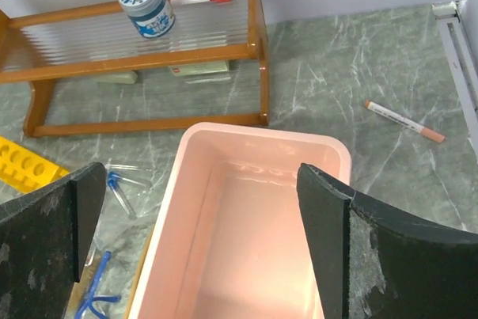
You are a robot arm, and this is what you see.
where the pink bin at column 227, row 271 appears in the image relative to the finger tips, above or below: below
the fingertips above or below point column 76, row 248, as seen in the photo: above
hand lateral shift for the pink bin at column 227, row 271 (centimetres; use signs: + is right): 3
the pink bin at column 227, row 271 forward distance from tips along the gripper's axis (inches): 3
